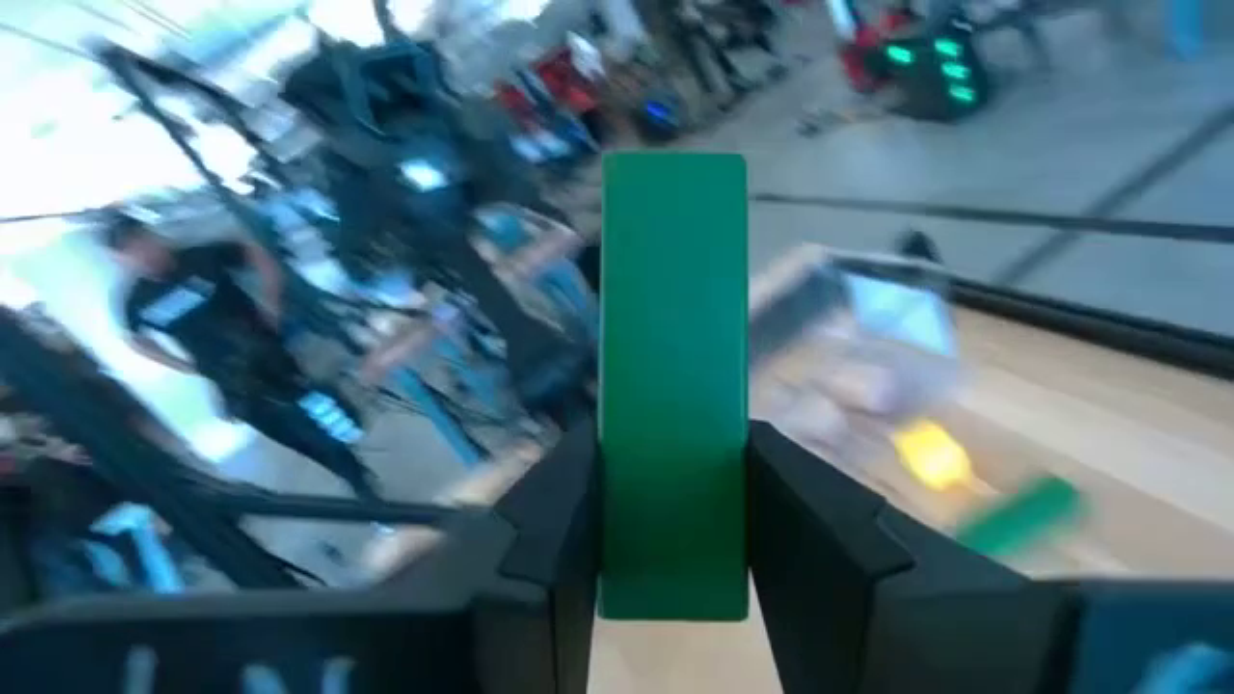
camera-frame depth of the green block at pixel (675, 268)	97mm
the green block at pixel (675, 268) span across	23mm
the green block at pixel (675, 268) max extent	72mm
